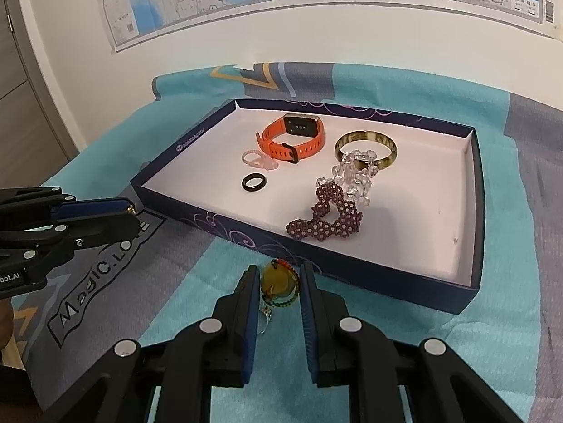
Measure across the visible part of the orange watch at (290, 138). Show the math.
Actual span ~ 6.9 cm
Edges: (263, 152), (322, 123)
Span in the image = sqrt((322 - 263)**2 + (152 - 123)**2) = 66 px
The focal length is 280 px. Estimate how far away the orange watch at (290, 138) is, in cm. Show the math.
Distance from the camera = focal length * actual span / span in the image = 280 * 6.9 / 66 = 29.3 cm
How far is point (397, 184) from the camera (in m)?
0.224
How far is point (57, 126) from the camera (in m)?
1.028
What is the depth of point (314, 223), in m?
0.205
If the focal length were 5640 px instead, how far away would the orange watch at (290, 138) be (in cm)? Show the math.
Distance from the camera = focal length * actual span / span in the image = 5640 * 6.9 / 66 = 589.6 cm
